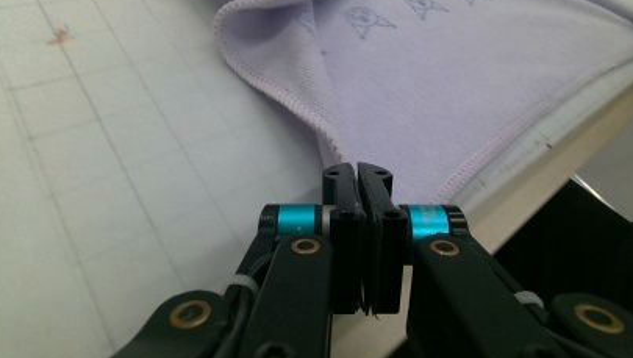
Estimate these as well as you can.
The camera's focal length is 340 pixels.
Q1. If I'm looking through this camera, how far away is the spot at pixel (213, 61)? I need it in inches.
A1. That's 5.8 inches.

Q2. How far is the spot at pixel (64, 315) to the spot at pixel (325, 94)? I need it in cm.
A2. Looks like 10.6 centimeters.

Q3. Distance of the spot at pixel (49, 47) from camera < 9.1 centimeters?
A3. no

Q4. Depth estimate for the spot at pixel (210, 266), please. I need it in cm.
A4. I'd estimate 10.1 centimeters.

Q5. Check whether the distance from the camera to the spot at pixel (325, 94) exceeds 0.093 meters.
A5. yes

